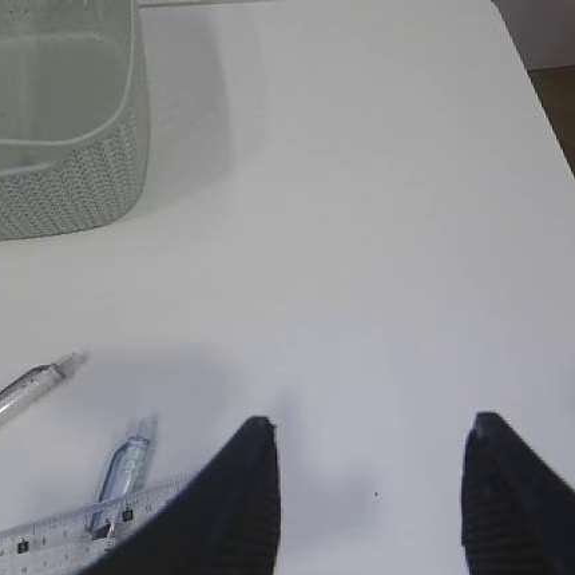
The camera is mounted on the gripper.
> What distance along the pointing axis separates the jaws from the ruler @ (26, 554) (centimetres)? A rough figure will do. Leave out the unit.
14
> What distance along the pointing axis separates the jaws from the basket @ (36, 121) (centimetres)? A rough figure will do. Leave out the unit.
36
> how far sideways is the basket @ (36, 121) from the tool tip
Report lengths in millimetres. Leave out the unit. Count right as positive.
-216
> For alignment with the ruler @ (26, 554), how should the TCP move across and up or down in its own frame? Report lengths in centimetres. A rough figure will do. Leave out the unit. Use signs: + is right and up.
-16, -17
